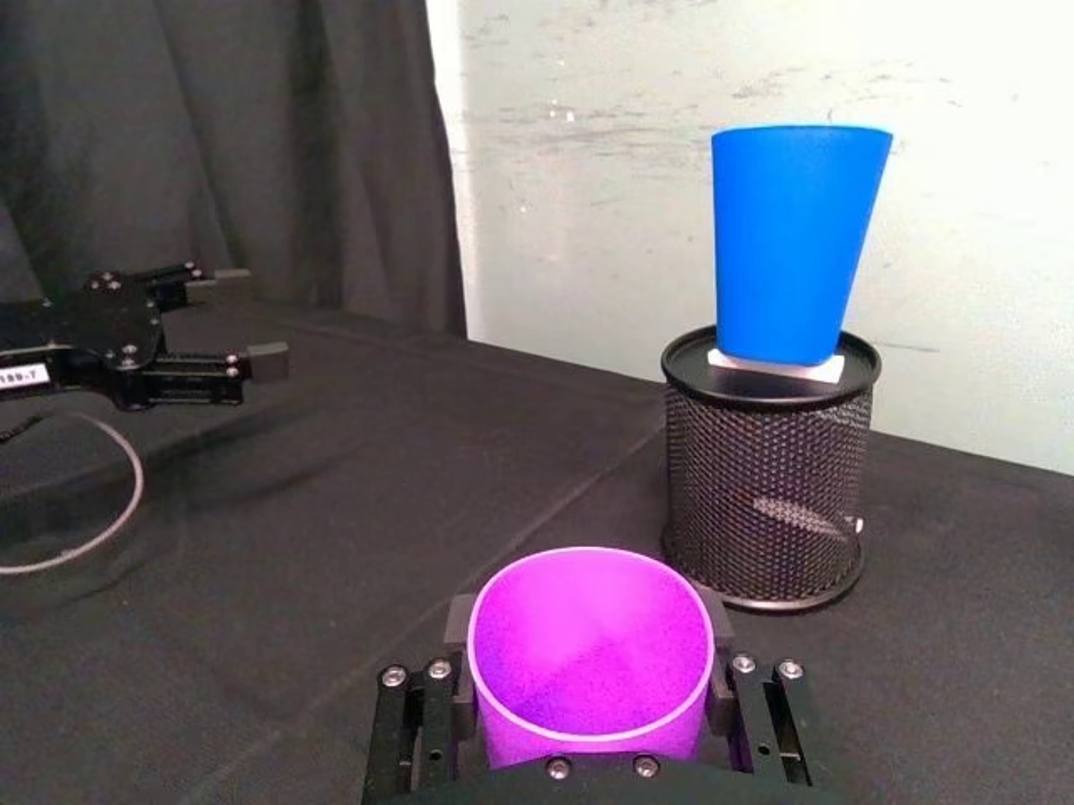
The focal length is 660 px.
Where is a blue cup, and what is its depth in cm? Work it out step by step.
Location: (796, 188)
Edge pixels: (802, 126), (802, 364)
Size in pixels = 364 - 126 = 238 px
Physical size: about 8.2 cm
Distance = focal length * physical size / size in pixels = 660 * 8.2 / 238 = 22.7 cm
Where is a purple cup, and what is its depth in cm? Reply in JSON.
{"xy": [591, 649], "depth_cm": 16.7}
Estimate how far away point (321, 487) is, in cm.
39.0
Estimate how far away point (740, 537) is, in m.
0.263
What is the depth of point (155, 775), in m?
0.220
